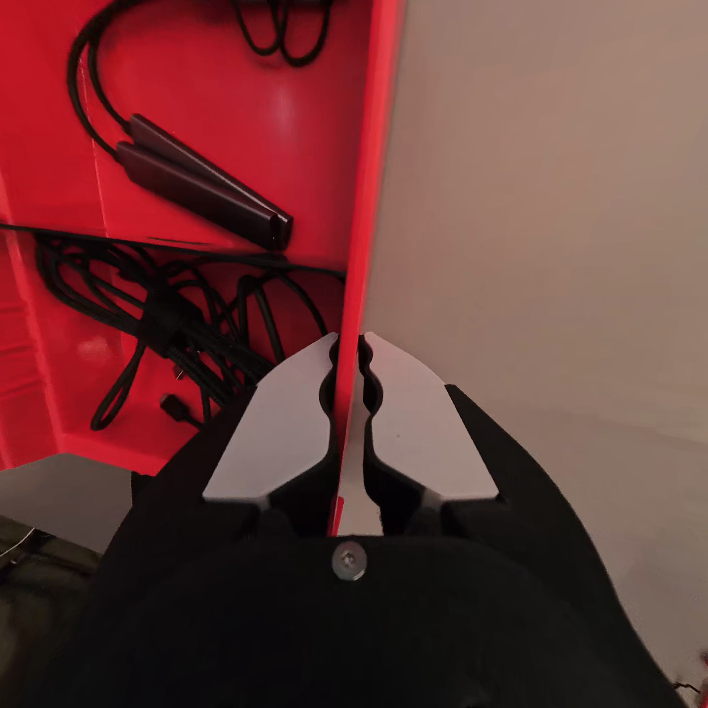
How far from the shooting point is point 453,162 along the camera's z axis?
15.4cm

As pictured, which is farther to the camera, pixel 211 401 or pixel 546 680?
pixel 211 401

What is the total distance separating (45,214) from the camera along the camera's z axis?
170 mm

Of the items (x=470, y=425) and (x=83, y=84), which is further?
(x=83, y=84)

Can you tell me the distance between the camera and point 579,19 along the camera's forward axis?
12.9 cm

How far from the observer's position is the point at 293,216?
0.572ft

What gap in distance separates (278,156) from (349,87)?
49 mm

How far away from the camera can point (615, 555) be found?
0.659 ft

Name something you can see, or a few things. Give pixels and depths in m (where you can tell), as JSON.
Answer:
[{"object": "hub", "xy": [199, 178], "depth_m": 0.163}, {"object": "bundled cables", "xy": [168, 329]}, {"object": "thin black divider", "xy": [193, 252], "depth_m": 0.133}]

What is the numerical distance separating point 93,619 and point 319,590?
1.41 inches

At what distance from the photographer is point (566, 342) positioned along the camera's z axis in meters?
0.17

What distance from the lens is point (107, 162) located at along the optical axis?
0.612 ft

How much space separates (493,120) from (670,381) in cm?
16.8

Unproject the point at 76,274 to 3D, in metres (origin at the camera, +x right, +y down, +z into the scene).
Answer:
(-0.179, -0.051, 0.192)

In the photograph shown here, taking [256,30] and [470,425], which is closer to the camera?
[470,425]

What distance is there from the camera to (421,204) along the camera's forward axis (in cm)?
16.3

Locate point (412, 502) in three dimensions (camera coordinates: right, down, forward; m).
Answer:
(0.013, 0.033, 0.067)

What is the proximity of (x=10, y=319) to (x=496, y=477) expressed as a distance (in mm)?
256
